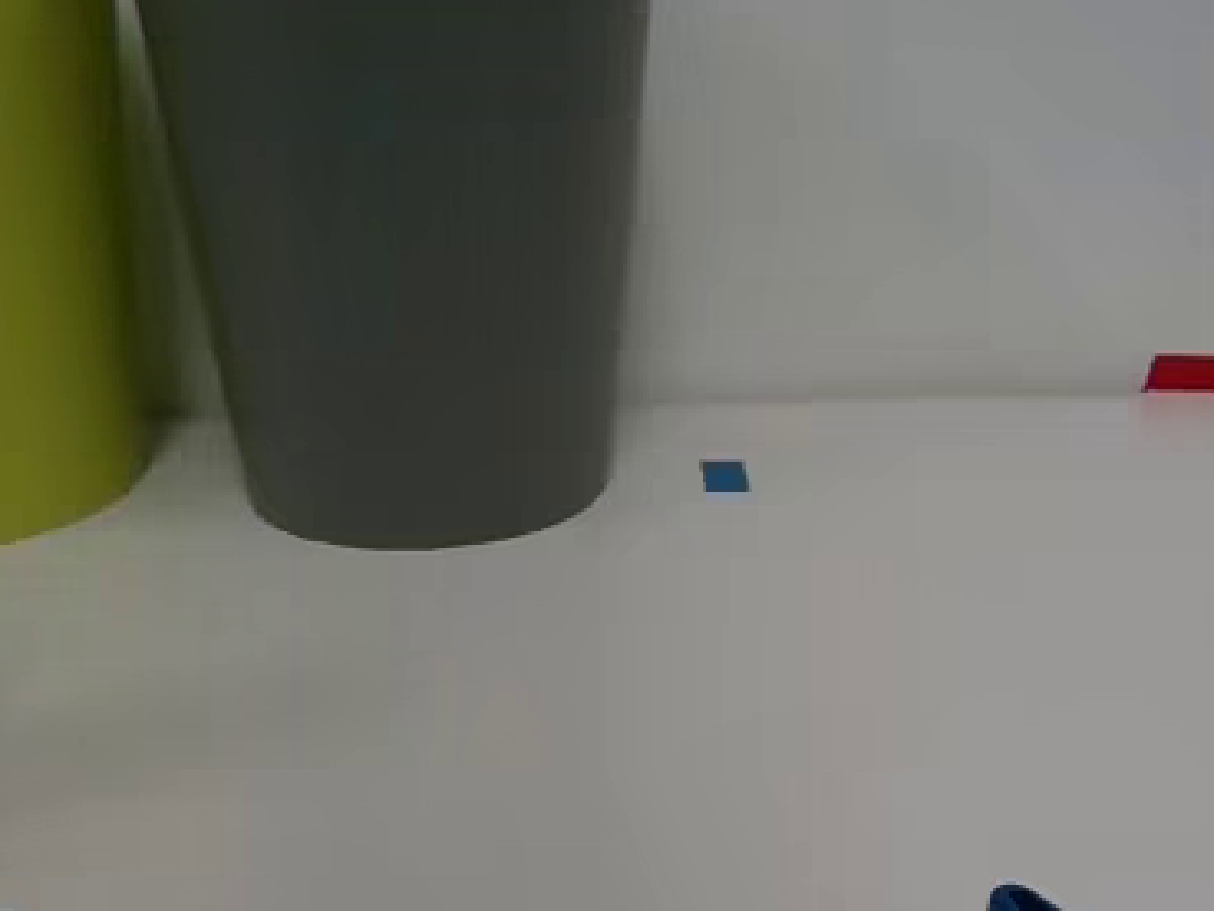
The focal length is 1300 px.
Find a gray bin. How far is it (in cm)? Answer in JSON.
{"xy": [407, 183], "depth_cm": 43.4}
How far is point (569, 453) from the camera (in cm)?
51.2
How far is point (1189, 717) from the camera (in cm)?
37.5
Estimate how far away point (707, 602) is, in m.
0.453
